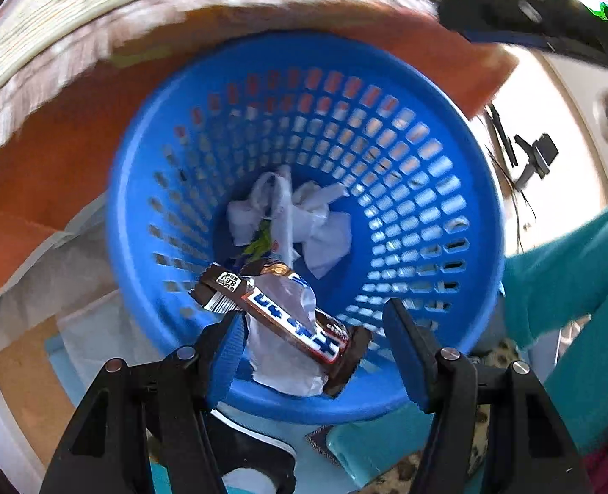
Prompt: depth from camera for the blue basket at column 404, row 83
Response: 17 cm.

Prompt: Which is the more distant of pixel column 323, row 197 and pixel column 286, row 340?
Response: Pixel column 323, row 197.

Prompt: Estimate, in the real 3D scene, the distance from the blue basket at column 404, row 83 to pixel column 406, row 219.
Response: 14 cm.

